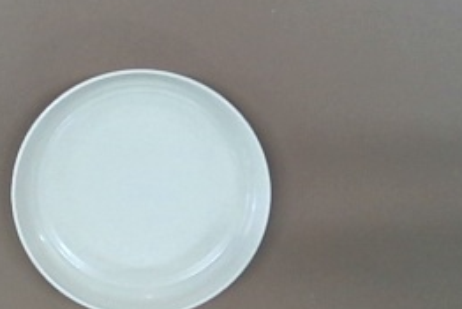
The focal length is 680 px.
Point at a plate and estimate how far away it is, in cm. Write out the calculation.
Location: (141, 189)
Edge pixels: (11, 193), (270, 193)
Size in pixels = 270 - 11 = 259 px
Actual size ≈ 19.9 cm
Distance from the camera = focal length · actual size / size in pixels = 680 · 19.9 / 259 = 52.2 cm
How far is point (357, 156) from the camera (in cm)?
54.3
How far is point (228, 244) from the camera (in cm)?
54.5
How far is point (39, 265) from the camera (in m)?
0.531
